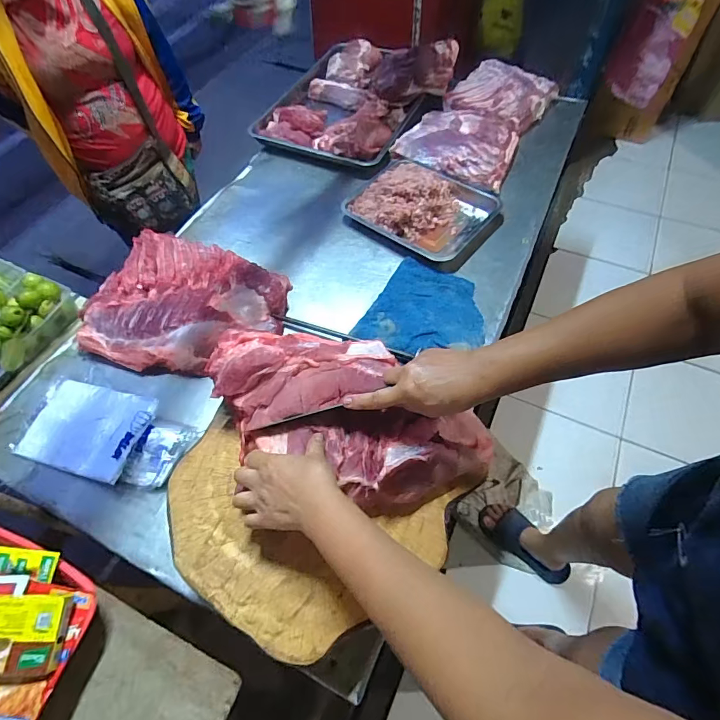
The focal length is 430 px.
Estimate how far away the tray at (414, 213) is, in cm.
98.1
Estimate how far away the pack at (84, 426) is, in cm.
71.7
